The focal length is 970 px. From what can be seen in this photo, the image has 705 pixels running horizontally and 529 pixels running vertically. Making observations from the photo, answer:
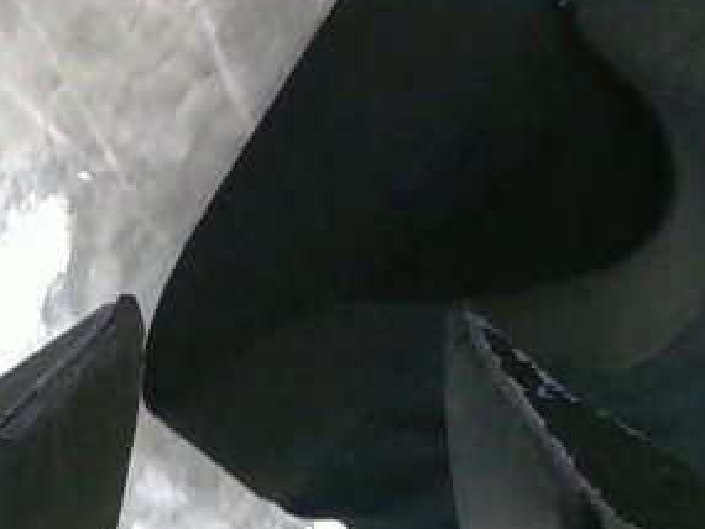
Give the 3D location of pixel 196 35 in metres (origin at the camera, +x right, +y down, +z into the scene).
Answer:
(-0.032, -0.046, 0.193)

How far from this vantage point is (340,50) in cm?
19.7

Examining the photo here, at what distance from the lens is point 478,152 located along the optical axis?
20.4 cm

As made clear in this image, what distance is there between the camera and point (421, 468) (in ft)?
0.67

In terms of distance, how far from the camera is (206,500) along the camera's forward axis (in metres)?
0.21

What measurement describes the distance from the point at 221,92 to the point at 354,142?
0.03m

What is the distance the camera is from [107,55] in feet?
0.63

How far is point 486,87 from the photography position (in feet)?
0.67

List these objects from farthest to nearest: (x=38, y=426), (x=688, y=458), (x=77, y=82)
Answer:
(x=688, y=458) > (x=77, y=82) > (x=38, y=426)

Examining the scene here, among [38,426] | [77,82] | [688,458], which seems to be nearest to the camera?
[38,426]

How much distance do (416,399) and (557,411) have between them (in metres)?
0.10

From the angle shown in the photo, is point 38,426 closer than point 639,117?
Yes

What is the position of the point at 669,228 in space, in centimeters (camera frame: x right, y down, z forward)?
(6.6, -0.8, 20.2)

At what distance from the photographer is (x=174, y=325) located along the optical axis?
198 mm

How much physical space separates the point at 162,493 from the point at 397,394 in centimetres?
5.4

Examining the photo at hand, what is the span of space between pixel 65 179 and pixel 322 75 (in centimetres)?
5.6

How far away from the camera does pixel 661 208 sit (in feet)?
0.66

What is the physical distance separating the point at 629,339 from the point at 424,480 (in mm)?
52

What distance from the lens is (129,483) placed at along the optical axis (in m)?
0.20

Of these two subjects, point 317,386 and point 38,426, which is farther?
point 317,386

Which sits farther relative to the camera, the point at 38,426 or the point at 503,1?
the point at 503,1

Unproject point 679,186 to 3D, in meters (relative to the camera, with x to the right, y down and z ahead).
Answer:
(0.068, -0.016, 0.203)

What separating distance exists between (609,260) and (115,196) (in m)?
0.10
